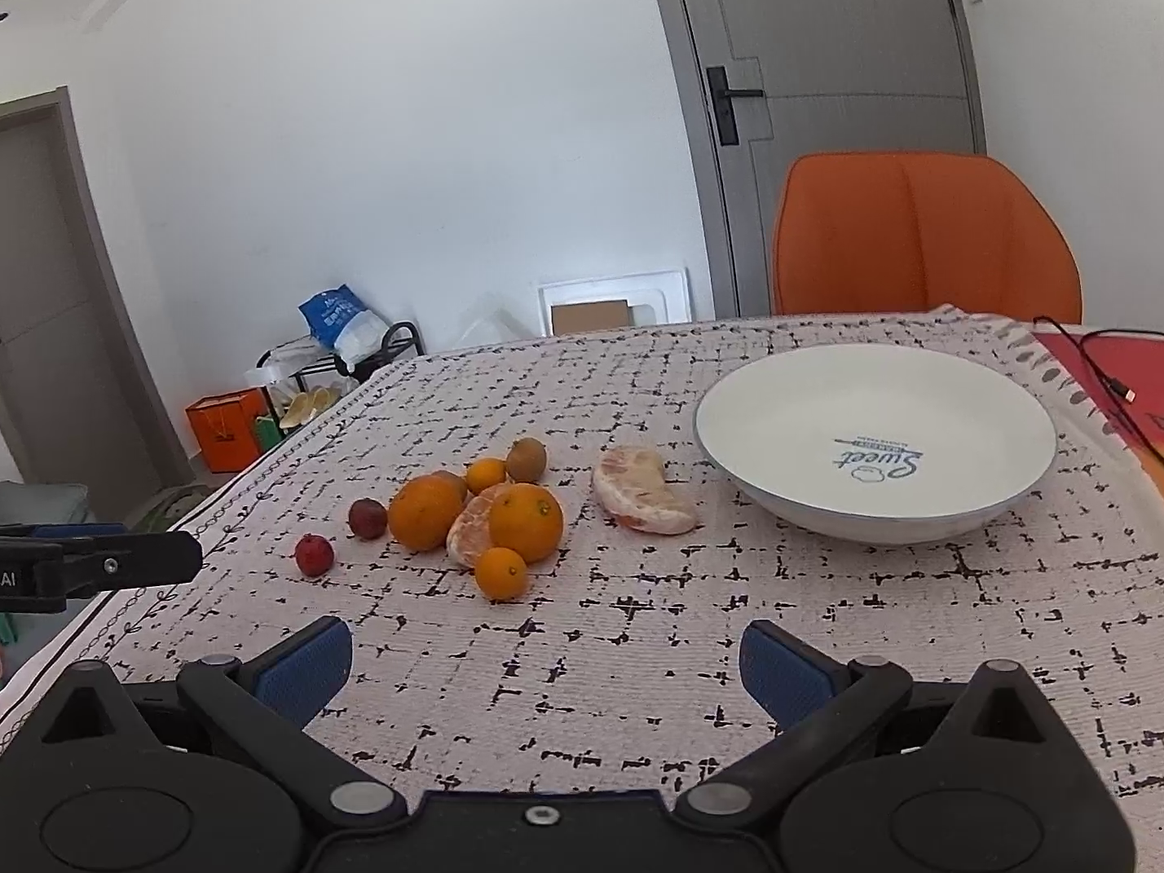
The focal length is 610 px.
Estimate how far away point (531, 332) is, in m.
1.949
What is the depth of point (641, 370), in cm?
49.2
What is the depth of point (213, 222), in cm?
205.5
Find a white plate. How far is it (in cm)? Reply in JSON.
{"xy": [853, 441], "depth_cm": 32.9}
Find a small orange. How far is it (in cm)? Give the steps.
Location: (526, 522)
Endpoints: (493, 503), (560, 537)
Apparent size = sqrt((560 - 493)**2 + (537 - 503)**2) = 75 px
Actual size ~ 3.7 cm
Distance = focal length * actual size / apparent size = 610 * 3.7 / 75 = 30.1 cm
